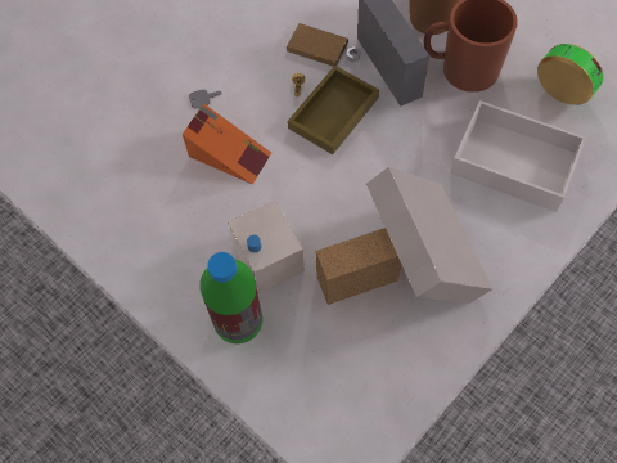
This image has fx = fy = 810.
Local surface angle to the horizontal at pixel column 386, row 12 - 0 deg
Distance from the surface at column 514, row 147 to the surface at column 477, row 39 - 7.0 inches
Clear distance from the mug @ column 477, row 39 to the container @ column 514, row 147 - 1.6 inches
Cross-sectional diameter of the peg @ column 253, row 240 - 0.7 inches
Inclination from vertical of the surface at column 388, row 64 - 0 deg
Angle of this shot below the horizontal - 64 deg
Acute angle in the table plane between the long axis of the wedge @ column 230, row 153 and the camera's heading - 60 deg
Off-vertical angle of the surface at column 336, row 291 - 0 deg
